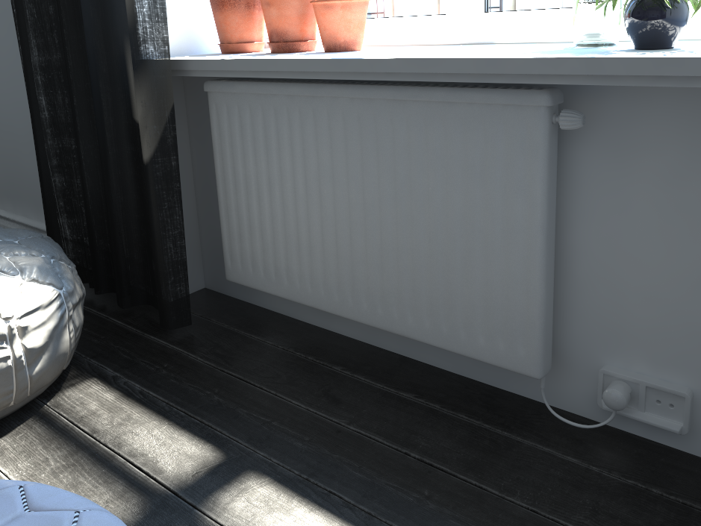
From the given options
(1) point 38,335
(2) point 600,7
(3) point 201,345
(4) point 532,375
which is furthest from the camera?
(3) point 201,345

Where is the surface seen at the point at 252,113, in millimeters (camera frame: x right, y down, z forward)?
(-258, -392, 1698)

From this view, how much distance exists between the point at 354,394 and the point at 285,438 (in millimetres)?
215

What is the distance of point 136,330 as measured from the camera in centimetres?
196

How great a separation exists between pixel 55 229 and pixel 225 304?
638 millimetres

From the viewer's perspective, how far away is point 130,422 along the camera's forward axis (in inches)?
59.8

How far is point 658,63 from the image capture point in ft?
3.27

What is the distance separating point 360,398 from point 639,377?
599 millimetres

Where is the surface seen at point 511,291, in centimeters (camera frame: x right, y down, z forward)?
(33, 6, 137)

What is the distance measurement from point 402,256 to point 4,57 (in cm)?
190

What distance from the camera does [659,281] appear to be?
1260mm

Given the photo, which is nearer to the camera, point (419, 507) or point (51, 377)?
point (419, 507)

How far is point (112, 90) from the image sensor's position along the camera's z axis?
1.80 m

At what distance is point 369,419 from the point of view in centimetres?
149

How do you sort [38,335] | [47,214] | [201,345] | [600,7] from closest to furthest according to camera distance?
[600,7]
[38,335]
[201,345]
[47,214]

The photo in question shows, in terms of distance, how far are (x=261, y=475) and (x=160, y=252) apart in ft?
2.45

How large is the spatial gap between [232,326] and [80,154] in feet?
2.30

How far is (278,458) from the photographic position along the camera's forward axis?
138 cm

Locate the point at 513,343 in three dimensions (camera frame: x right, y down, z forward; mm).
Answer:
(339, 166, 1403)

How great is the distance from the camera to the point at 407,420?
1.48 meters

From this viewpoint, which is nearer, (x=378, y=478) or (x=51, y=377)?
(x=378, y=478)

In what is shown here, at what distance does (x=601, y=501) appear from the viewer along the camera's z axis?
1225mm

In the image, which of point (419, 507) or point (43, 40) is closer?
point (419, 507)
